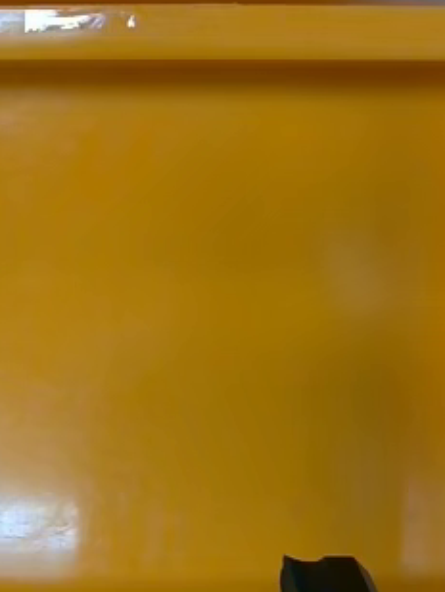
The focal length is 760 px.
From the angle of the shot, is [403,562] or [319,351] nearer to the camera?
[319,351]

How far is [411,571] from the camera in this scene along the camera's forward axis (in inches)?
14.17

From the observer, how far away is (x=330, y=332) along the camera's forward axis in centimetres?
31.6

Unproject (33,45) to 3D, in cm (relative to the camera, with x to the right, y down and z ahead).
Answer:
(-5.3, -7.1, 20.4)

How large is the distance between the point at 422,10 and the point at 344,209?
0.317 feet

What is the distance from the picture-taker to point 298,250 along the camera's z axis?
0.991 ft

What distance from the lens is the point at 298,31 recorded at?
212 mm

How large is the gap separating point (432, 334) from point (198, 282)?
0.098 meters

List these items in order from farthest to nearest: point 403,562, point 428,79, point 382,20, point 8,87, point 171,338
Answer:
point 403,562
point 171,338
point 428,79
point 8,87
point 382,20

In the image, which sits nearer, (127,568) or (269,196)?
(269,196)

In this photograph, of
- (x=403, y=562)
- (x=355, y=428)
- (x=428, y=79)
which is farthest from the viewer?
(x=403, y=562)

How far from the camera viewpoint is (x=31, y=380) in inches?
12.04

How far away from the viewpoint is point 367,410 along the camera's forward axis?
330 millimetres

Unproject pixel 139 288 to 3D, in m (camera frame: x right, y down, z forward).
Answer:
(-0.033, -0.003, 0.299)

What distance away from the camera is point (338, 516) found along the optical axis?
346mm

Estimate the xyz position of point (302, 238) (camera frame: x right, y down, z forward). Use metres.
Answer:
(0.030, -0.023, 0.301)

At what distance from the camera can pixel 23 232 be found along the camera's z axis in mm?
285

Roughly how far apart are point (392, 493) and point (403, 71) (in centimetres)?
17.8

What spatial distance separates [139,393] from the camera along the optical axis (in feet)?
1.031

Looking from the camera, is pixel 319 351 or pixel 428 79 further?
pixel 319 351

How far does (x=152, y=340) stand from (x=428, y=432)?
0.406 ft

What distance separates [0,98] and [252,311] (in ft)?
0.422

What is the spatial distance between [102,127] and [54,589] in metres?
0.207
